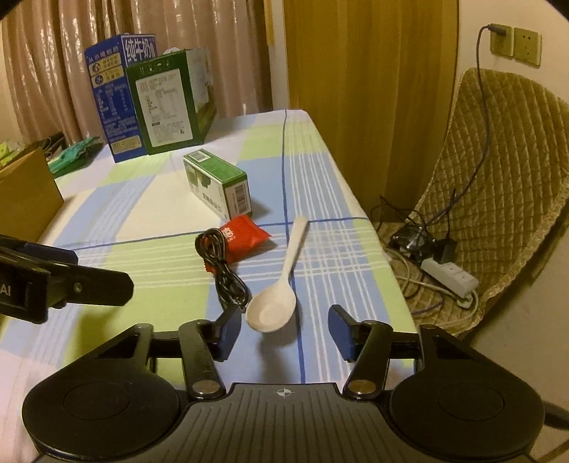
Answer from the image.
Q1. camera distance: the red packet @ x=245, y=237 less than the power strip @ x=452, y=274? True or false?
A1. true

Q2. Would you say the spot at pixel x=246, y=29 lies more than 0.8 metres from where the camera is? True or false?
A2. true

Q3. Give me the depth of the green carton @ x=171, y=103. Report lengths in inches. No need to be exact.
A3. 17 inches

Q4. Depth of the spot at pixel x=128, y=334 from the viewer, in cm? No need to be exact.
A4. 8 centimetres

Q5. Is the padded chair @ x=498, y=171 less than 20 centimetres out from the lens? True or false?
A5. false

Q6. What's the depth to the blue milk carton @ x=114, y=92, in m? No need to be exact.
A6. 0.39 metres

